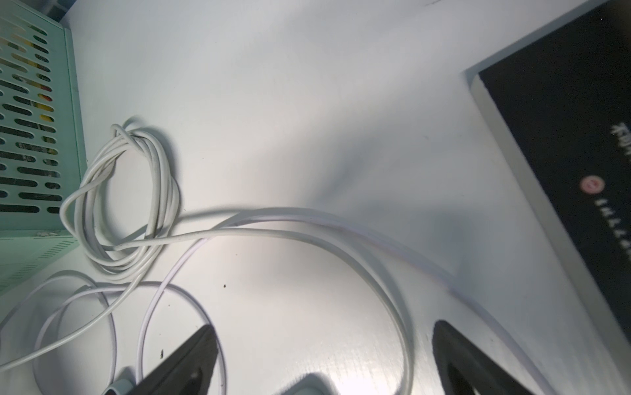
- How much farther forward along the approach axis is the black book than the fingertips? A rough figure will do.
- I'd say 4 centimetres.
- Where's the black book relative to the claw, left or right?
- For the black book, it's right.
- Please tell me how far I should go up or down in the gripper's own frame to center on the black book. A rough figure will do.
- Offset is 8 centimetres up.
